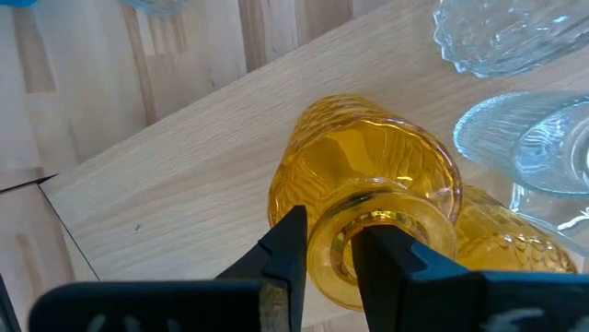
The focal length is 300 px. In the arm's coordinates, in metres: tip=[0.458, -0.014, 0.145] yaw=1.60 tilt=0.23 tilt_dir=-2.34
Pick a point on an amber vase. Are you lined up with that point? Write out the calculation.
Amber vase: at (363, 217)
Going straight down, the gripper lands at: (329, 216)
Offset right in the image ≈ 0.011 m
Offset up in the image ≈ 0.007 m
Image right, in the arm's axes = (cos(yaw), sin(yaw)) = (cos(1.60), sin(1.60)) = (-0.029, 1.000)
Image up, in the arm's axes = (-sin(yaw), cos(yaw)) = (-1.000, -0.029)
Move = offset right · image right + offset up · image up = 0.011 · (-0.029, 1.000) + 0.007 · (-1.000, -0.029) = (-0.007, 0.011) m
Goal = tip + move = (0.458, -0.014) + (-0.007, 0.011) = (0.451, -0.003) m
Length of the move = √((-0.007)² + 0.011²) = 0.013 m
Lined up (within 0.02 m)? 0.013 < 0.02, so yes
